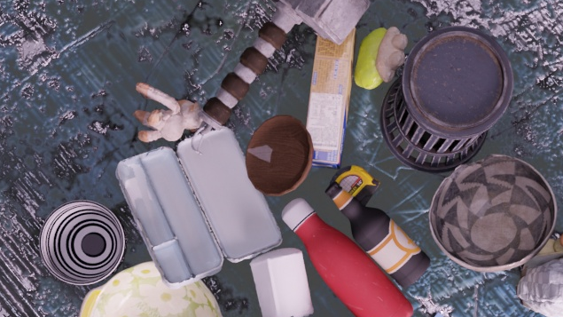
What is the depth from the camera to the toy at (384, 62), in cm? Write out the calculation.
Edge pixels: (377, 28), (377, 87)
True size across the line of sight ≈ 8.5 cm
Size in the image = 87 − 28 = 59 px
Focal length ≈ 810 px
Depth = focal length × true size / size in the image = 810 × 8.5 / 59 = 116.7 cm
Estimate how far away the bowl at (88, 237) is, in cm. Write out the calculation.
Edge pixels: (39, 242), (125, 242)
True size across the line of sight ≈ 12.4 cm
Size in the image = 125 − 39 = 86 px
Depth = focal length × true size / size in the image = 810 × 12.4 / 86 = 116.8 cm
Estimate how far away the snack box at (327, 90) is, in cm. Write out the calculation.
Edge pixels: (353, 29), (336, 167)
True size across the line of sight ≈ 20.5 cm
Size in the image = √((353 − 336)² + (167 − 29)²) = 139 px
Depth = focal length × true size / size in the image = 810 × 20.5 / 139 = 119.5 cm
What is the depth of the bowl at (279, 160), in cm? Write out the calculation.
Edge pixels: (279, 115), (279, 196)
True size across the line of sight ≈ 11.5 cm
Size in the image = 196 − 115 = 81 px
Depth = focal length × true size / size in the image = 810 × 11.5 / 81 = 115.0 cm
